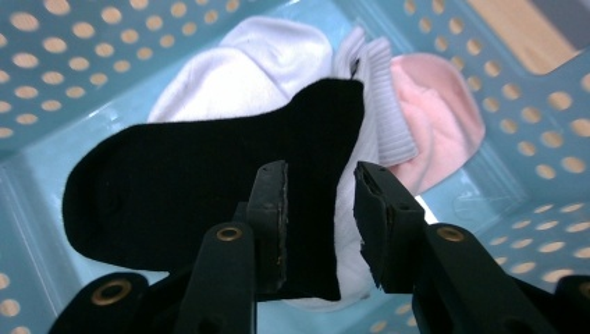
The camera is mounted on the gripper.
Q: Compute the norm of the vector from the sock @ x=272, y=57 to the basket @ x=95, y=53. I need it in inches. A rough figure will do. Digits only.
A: 4
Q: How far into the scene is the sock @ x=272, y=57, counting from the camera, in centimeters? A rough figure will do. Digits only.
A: 18
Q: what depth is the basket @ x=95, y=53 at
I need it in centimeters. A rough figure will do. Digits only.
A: 16
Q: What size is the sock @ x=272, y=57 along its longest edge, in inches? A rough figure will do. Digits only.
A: 4
